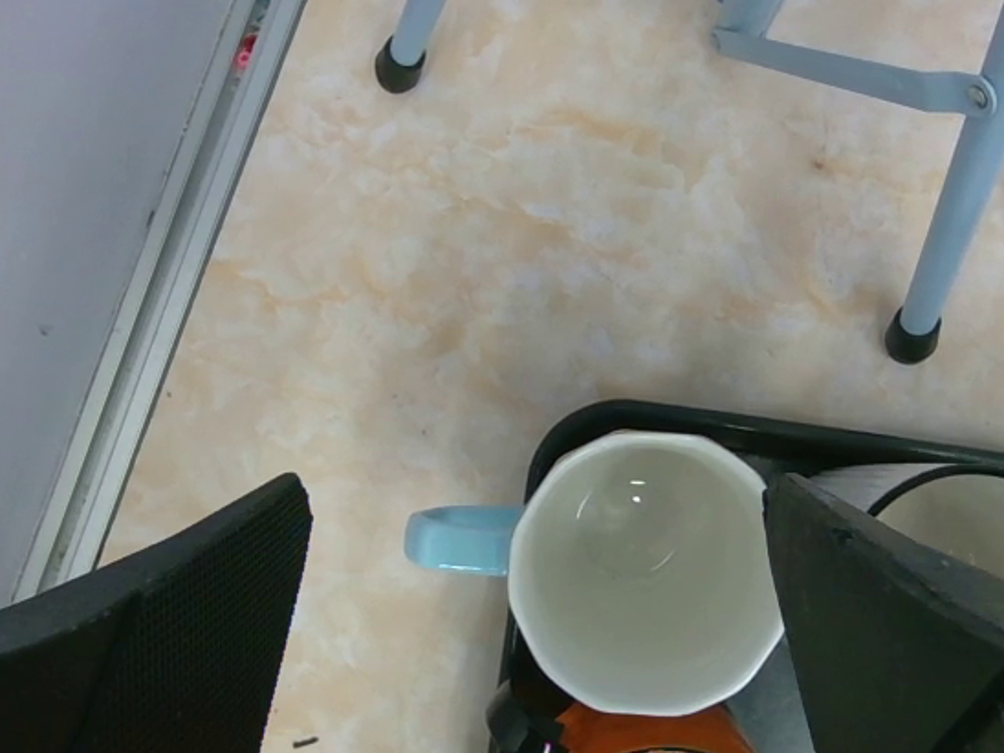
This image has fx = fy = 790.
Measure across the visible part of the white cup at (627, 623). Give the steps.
Actual span ≈ 7.9 cm
Endpoints: (560, 458), (665, 714)
Span in pixels = √((665 - 560)² + (714 - 458)²) = 277 px
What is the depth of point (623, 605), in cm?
30.0
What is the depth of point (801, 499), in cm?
12.9
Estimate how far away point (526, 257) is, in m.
0.346
